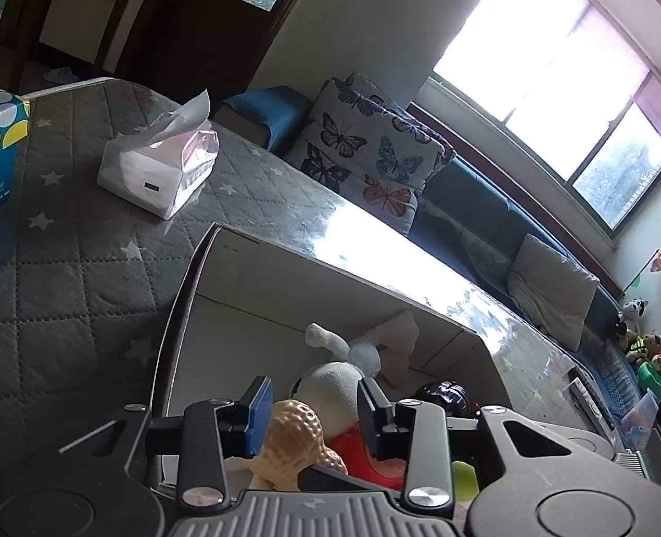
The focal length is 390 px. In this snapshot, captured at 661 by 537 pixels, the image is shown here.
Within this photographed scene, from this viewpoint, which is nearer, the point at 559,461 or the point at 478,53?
the point at 559,461

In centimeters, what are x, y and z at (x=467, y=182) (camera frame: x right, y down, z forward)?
(67.7, -42.7, 179.4)

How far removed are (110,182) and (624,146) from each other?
324.4 centimetres

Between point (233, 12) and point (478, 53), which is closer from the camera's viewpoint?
point (233, 12)

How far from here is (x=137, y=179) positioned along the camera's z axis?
30.9cm

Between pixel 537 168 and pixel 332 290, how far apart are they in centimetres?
258.5

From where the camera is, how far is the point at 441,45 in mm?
1642

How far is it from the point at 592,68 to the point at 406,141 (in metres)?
1.842

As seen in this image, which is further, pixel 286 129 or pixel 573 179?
pixel 573 179

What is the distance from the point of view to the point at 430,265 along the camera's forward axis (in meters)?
0.609

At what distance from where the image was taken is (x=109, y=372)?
7.85 inches

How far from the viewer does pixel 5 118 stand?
179 millimetres

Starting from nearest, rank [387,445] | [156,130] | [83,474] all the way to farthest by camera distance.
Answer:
[83,474] < [387,445] < [156,130]

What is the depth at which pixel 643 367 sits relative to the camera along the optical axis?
1569 millimetres

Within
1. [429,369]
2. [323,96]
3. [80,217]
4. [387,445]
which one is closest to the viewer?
[387,445]

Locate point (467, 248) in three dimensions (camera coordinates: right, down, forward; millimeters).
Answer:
(688, -103, 1855)

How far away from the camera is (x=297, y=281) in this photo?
0.954 feet

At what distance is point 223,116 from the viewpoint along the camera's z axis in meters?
1.152

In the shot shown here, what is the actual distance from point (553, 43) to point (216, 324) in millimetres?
2861

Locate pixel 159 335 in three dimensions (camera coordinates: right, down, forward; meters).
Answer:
(-0.117, 0.045, 0.242)

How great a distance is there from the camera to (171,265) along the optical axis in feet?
0.977

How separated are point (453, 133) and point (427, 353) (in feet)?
6.450

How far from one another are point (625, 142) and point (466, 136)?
1.392 meters
